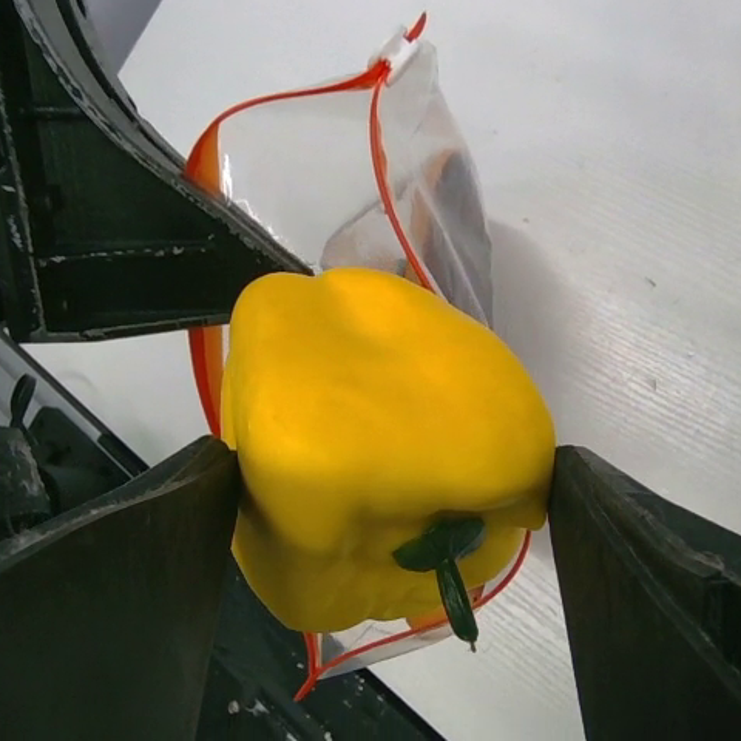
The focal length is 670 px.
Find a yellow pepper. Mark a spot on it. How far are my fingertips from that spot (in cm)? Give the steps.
Where the fingertips would meet: pixel (392, 449), depth ≈ 14.9 cm
Yellow pepper: pixel (388, 428), depth ≈ 12.4 cm
Ahead = object depth - fingertip depth = 12.4 - 14.9 = -2.5 cm
Right of the fingertips ≈ 0.0 cm
Down from the fingertips ≈ -0.7 cm
Straight-line distance = √(ahead² + right² + down²) = √((-2.5)² + 0.0² + (-0.7)²) = 2.6 cm
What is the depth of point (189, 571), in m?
0.105
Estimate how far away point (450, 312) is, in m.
0.144
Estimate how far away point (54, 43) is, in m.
0.165
